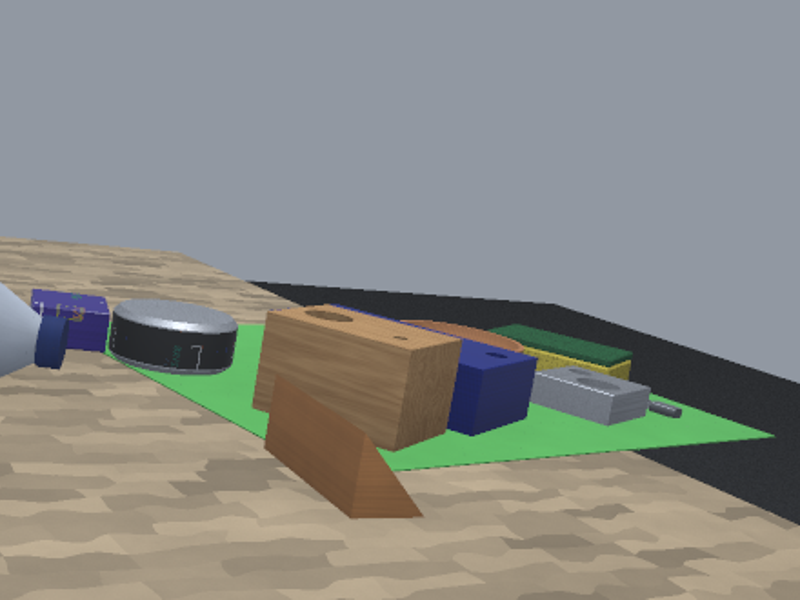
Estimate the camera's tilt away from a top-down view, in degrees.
82 deg
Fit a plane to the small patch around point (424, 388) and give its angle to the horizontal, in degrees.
90 deg
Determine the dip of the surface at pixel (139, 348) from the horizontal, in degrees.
90 deg
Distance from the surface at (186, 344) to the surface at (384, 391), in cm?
15.8 cm
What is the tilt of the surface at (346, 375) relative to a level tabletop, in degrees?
90 deg
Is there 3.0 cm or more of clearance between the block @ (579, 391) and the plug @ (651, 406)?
No
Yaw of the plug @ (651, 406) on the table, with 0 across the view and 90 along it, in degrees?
40 deg
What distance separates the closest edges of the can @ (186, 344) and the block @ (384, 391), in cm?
5.8 cm
